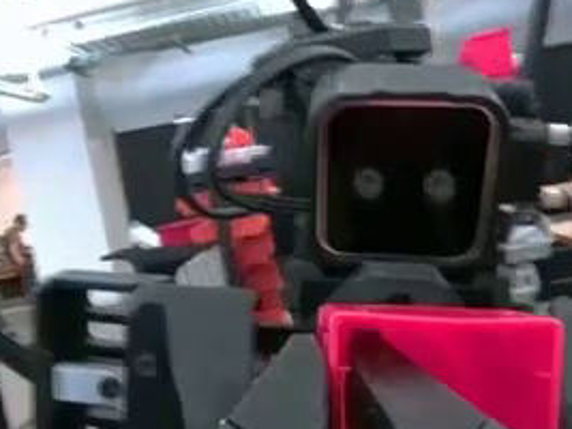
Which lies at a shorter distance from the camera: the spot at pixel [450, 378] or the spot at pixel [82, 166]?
The spot at pixel [450, 378].
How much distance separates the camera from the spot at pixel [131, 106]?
Roughly 480.8cm.
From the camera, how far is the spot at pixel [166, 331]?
Roughly 16.1cm.
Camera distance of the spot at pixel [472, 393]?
Roughly 10.0cm.
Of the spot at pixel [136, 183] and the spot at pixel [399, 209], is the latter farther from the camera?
Nope.
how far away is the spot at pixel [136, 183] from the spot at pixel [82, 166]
Roughly 41.6cm.
